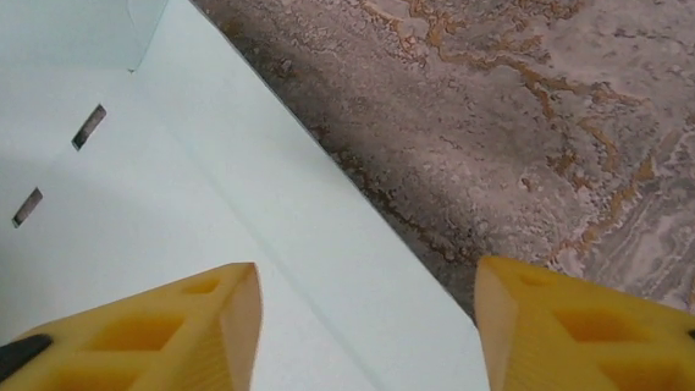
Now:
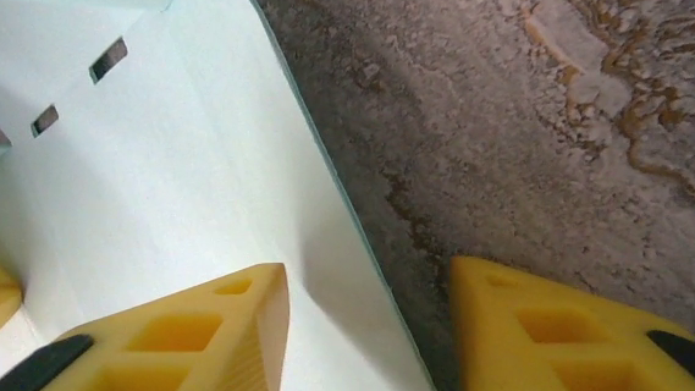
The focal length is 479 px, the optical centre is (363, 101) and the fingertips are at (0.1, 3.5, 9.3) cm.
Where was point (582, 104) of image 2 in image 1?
[407, 37]
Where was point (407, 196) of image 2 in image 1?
[329, 136]
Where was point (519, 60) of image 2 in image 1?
[368, 26]
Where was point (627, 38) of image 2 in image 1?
out of view
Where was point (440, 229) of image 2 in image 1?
[355, 148]
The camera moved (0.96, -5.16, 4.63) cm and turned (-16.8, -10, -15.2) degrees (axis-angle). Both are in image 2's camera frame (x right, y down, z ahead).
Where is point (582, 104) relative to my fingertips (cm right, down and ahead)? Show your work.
Same point in image 1: (407, 37)
Lens distortion: small
With the camera's turn undone = (407, 37) rotated by (16.8, 10, 15.2) degrees = (538, -92)
Disparity in y = -92 - 104 = -196 px
Pixels from centre = -92 - 101 = -193 px
Depth = (focal length * move down - pixels from centre * move ahead) / disparity = (479 * (-5.16) - (-193) * 4.63) / (-196) = (-2471.64 - (-893.59)) / (-196) = -1578.05 / (-196) = 8.1 cm
Right of the camera = (x - centre x) * depth / focal length = (582 - 363) * 8.1 / 479 = 3.7 cm
Down from the camera = (y - centre y) * depth / focal length = (104 - 101) * 8.1 / 479 = 0.1 cm
From the fingertips = (right, down, depth) - fingertips = (3.7, 0.1, 8.1) - (0.1, 3.5, 9.3) = (3.6, -3.4, -1.2) cm
Would closing now pinch that exact spot? no
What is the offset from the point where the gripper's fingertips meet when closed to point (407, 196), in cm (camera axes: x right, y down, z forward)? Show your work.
Same point in image 1: (329, 136)
Lens distortion: small
With the camera's turn undone = (329, 136) rotated by (16.8, 10, 15.2) degrees = (423, -4)
Disparity in y = -4 - 196 = -200 px
Pixels from centre = -4 - 101 = -105 px
Depth = (focal length * move down - pixels from centre * move ahead) / disparity = (479 * (-5.16) - (-105) * 4.63) / (-200) = (-2471.64 - (-486.15)) / (-200) = -1985.49 / (-200) = 9.9 cm
Right of the camera = (x - centre x) * depth / focal length = (407 - 363) * 9.9 / 479 = 0.9 cm
Down from the camera = (y - centre y) * depth / focal length = (196 - 101) * 9.9 / 479 = 2.0 cm
From the fingertips = (right, down, depth) - fingertips = (0.9, 2.0, 9.9) - (0.1, 3.5, 9.3) = (0.8, -1.5, 0.6) cm
Would closing now pinch that exact spot? maybe
